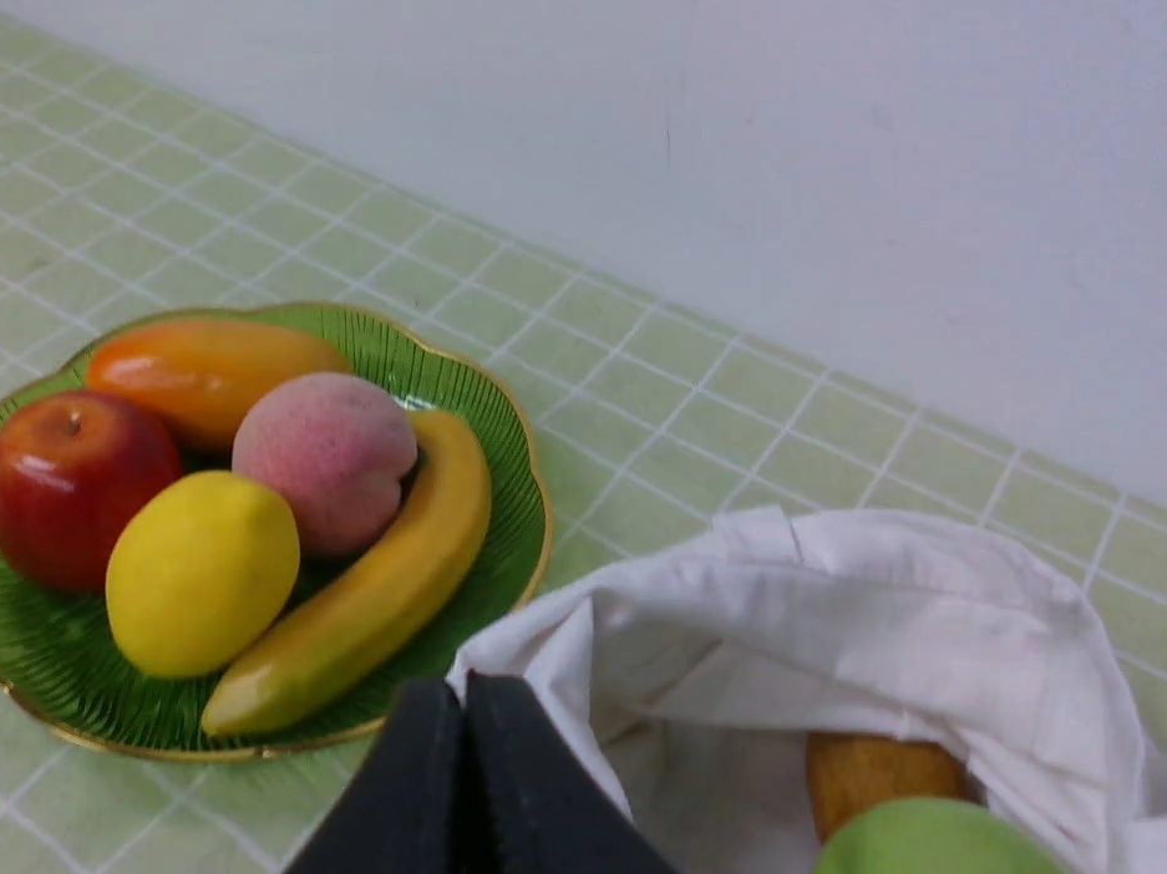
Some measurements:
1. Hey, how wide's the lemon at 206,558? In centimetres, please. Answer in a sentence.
It measures about 8.1 centimeters.
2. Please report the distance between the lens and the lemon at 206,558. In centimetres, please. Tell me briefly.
About 39.8 centimeters.
